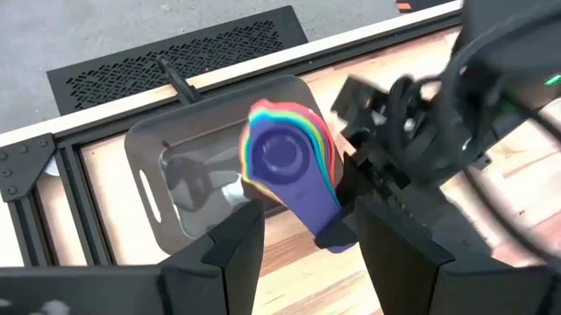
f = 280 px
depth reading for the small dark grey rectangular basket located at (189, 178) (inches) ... 12.8
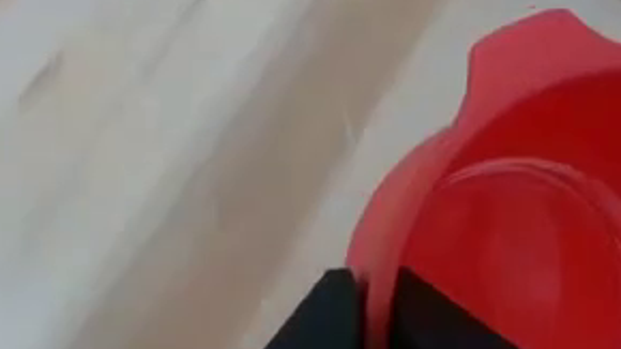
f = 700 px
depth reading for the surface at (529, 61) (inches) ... 4.3
